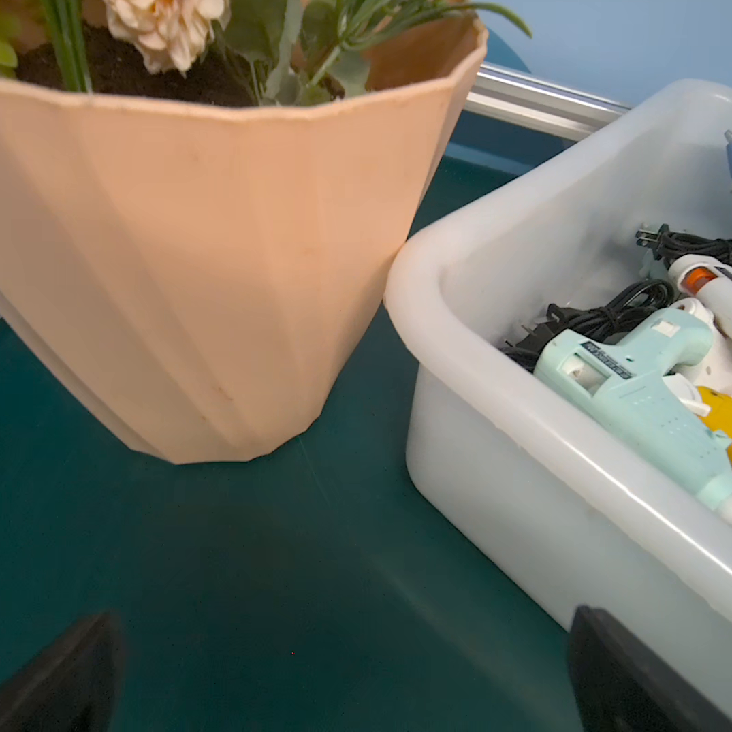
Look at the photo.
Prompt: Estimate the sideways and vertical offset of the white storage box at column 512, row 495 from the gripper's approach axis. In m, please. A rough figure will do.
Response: 0.06 m right and 0.04 m down

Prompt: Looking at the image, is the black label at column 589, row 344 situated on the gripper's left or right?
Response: right

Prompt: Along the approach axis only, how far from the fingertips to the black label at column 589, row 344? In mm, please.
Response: ~139 mm

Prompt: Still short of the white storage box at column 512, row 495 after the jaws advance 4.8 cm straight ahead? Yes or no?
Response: yes

